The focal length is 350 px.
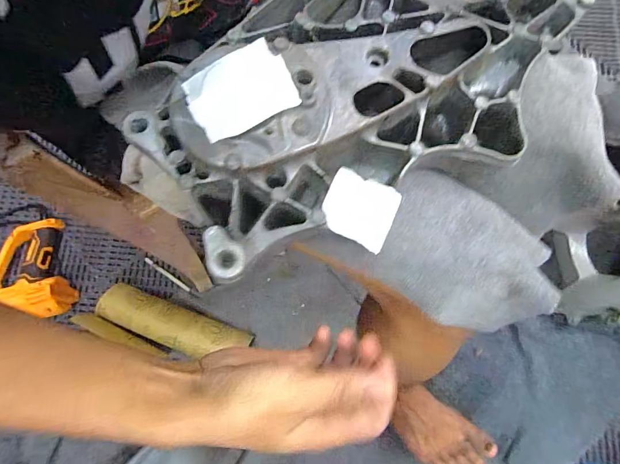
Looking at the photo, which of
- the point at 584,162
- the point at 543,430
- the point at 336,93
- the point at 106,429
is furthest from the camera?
the point at 543,430

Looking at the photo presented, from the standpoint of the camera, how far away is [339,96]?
0.24 meters

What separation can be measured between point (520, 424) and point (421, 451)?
0.22 metres

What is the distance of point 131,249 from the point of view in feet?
2.44

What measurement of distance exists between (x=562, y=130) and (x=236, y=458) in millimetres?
515

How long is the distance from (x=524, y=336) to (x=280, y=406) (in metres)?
0.66

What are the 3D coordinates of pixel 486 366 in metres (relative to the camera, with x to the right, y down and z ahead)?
(0.348, 0.266, 0.695)

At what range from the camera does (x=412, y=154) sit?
0.808 ft

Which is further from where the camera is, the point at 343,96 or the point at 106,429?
the point at 343,96

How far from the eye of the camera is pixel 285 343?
0.69m

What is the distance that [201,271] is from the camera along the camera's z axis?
0.64 m

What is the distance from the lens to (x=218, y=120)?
0.21 m

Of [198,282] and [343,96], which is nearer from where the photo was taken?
[343,96]

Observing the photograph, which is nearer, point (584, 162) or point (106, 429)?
point (106, 429)

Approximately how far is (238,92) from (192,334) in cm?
52.4

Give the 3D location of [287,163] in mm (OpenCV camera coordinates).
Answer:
(-15, -46, 237)

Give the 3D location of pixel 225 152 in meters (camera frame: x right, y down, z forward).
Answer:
(-0.054, -0.051, 0.226)

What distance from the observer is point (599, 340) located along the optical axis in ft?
2.21

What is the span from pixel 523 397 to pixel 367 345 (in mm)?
593

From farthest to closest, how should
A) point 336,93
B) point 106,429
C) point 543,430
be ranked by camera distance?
point 543,430, point 336,93, point 106,429

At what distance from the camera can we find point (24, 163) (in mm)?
303

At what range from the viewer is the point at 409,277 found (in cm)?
26.3

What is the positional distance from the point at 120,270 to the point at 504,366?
796 mm
